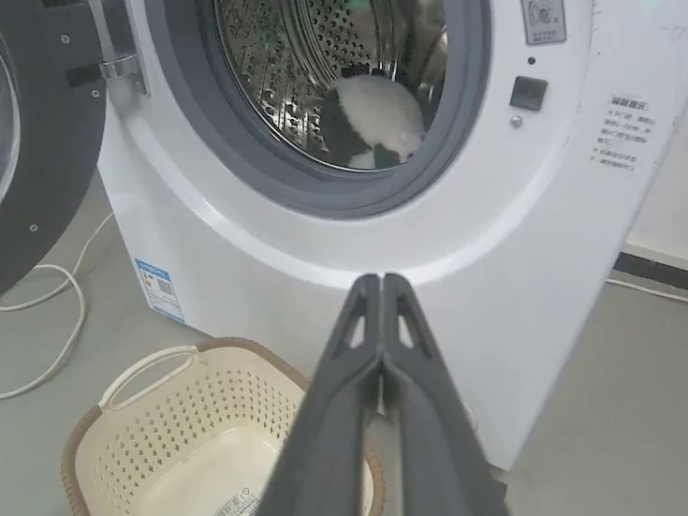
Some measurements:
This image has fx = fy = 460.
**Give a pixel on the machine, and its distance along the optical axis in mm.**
<429, 256>, 448 mm

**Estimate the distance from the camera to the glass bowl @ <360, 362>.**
I don't see a glass bowl.

